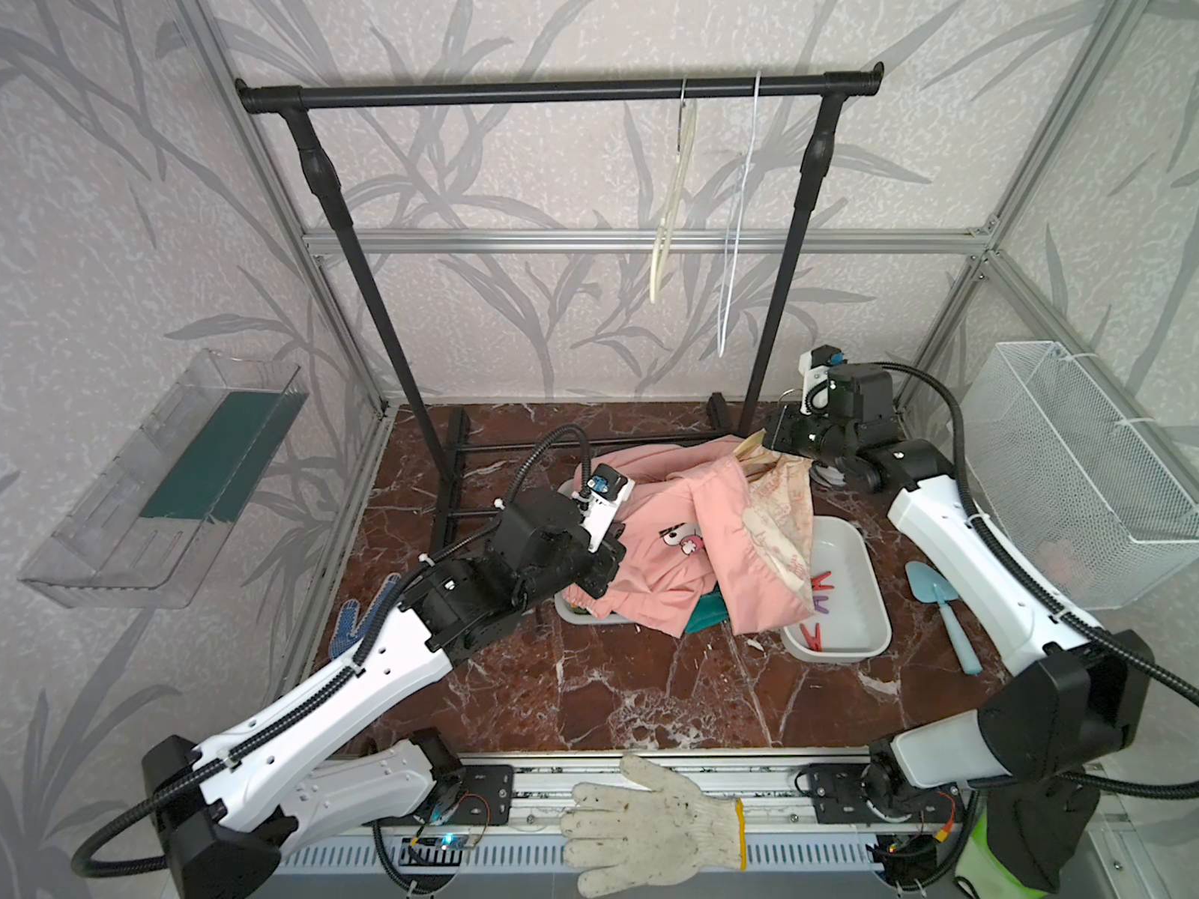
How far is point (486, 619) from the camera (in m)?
0.482
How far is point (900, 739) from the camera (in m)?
0.647
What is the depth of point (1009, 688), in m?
0.440
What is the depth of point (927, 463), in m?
0.558
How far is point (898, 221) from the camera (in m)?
0.962
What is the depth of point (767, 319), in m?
0.825
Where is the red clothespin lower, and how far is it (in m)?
(812, 640), 0.882 m
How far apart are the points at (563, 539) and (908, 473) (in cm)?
34.7
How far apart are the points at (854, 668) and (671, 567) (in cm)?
35.6
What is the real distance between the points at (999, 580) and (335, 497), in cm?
109.4
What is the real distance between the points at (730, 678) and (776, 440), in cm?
39.5
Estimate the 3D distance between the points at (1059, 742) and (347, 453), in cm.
119.0
